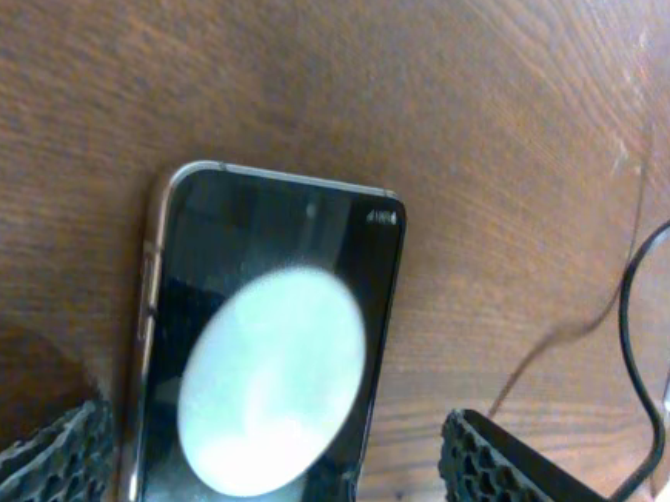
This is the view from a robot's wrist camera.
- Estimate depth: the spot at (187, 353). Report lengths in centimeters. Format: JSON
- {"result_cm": 9.8}
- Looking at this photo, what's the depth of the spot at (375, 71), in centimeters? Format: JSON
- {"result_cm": 13.4}
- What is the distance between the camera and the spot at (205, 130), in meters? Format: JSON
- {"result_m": 0.101}
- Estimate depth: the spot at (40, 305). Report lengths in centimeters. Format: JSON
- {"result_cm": 8.3}
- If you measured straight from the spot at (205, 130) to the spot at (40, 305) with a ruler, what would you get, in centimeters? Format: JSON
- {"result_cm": 4.6}
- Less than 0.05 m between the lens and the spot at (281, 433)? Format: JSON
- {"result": false}
